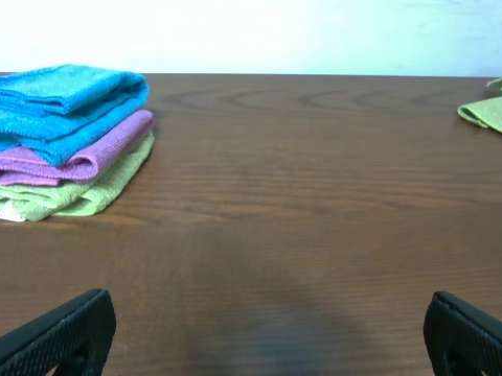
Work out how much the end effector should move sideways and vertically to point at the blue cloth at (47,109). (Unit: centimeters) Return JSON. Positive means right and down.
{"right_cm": -18.5, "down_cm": -0.8}

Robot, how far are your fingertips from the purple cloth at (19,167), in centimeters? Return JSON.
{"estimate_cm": 28.1}

